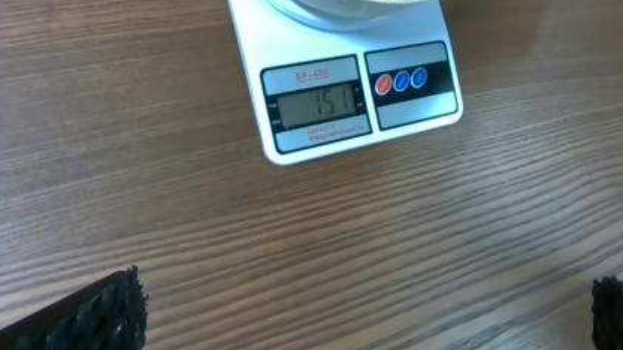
How far ahead along the tool axis is the display from the TCP in millimeters?
=> 218
How far must the fingertips go to be at the white scale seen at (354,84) in millimeters?
=> 242
How far across, left or right, is the display from the jaws in millimeters?
=> 45 to the left
